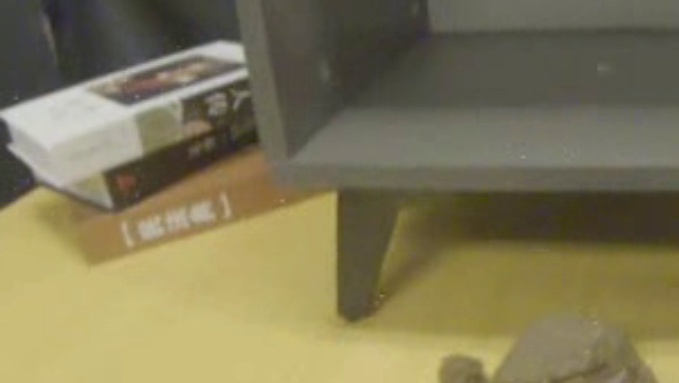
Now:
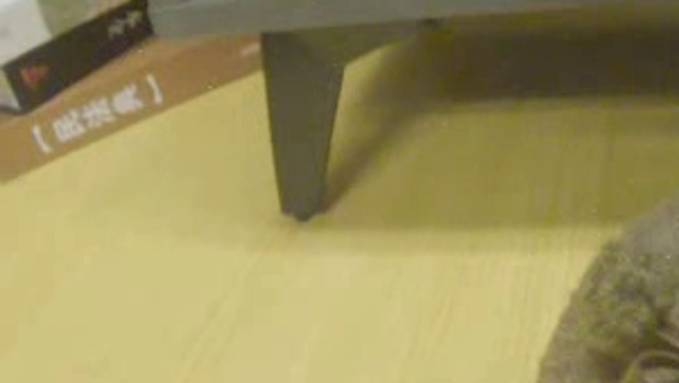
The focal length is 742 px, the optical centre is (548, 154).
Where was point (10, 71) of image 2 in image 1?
[108, 177]
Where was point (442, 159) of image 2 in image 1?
[464, 283]
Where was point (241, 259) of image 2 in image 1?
[299, 349]
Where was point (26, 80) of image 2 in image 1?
[119, 185]
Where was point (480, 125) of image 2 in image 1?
[491, 258]
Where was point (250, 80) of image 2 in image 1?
[307, 206]
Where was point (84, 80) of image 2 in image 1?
[167, 190]
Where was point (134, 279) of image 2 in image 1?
[212, 355]
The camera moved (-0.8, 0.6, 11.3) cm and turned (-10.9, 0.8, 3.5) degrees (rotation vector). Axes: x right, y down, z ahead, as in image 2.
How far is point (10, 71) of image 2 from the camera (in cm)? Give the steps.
Same point in image 1: (108, 177)
Lens distortion: too large to triangulate
Depth by eye: about 37.7 cm
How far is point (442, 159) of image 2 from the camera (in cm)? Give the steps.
Same point in image 1: (464, 283)
Lens distortion: too large to triangulate
Depth by eye: about 37.6 cm
